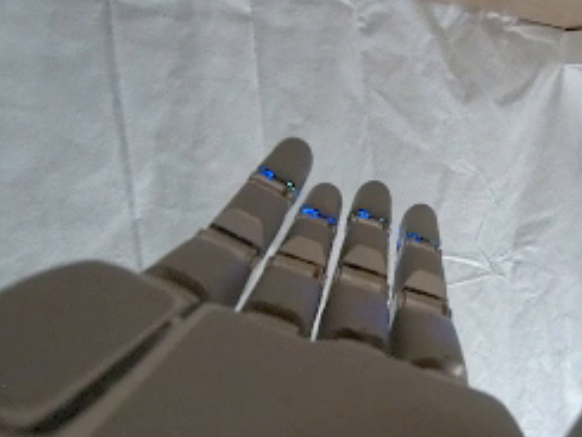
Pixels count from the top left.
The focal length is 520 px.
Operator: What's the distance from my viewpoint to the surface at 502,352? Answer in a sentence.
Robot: In this image, the depth of the surface at 502,352 is roughly 66.5 centimeters.
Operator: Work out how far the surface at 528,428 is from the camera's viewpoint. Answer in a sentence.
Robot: The surface at 528,428 has a depth from the camera of 70.8 centimeters.
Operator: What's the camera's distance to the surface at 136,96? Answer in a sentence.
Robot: From the lens, the surface at 136,96 is about 48.0 centimeters away.
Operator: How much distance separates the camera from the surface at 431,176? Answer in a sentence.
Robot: The estimated depth of the surface at 431,176 from the camera is 58.3 centimeters.
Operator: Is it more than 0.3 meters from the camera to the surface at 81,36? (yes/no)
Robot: Yes.
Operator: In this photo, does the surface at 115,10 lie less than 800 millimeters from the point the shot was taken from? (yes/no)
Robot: Yes.
